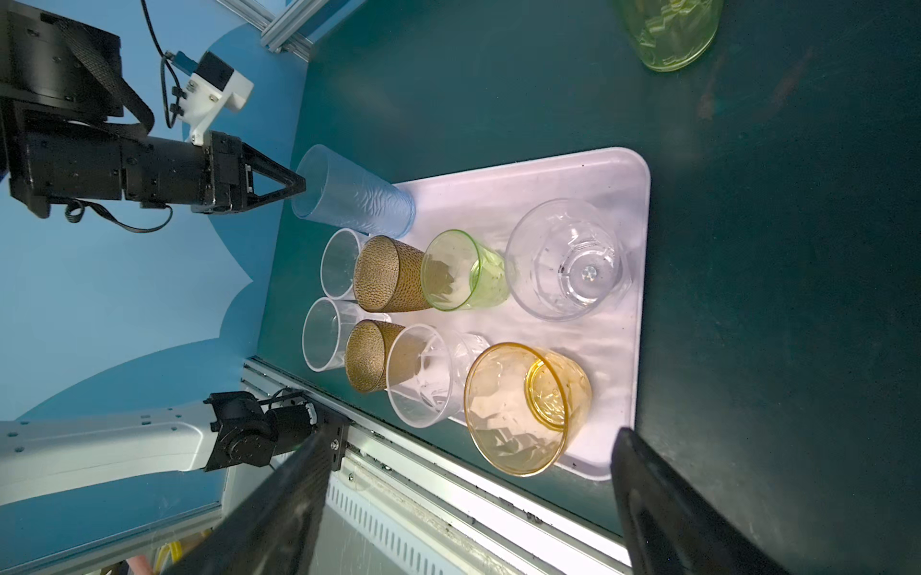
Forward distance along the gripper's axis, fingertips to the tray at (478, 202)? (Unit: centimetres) Around 32.5 centimetres.
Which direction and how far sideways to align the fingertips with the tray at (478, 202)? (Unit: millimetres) Right: 24 millimetres.
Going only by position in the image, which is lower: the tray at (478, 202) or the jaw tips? The jaw tips.
